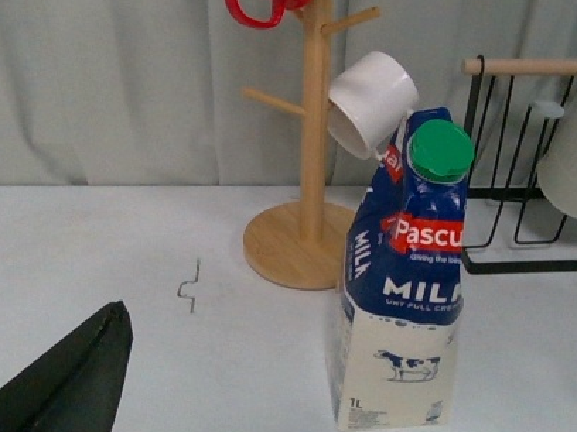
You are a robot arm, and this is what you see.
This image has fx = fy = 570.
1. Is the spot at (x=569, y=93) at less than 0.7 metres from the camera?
yep
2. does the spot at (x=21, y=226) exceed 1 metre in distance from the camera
nope
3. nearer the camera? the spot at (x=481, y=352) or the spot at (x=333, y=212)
spot at (x=481, y=352)
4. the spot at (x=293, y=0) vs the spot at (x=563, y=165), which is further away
spot at (x=563, y=165)
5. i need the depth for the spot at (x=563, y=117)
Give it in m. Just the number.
0.46
